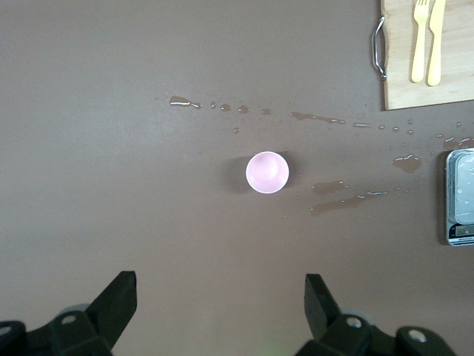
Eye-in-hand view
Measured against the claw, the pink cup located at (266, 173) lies right.
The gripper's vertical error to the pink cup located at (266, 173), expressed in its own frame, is 4.1 cm up.
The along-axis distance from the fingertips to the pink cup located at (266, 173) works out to 43.0 cm.
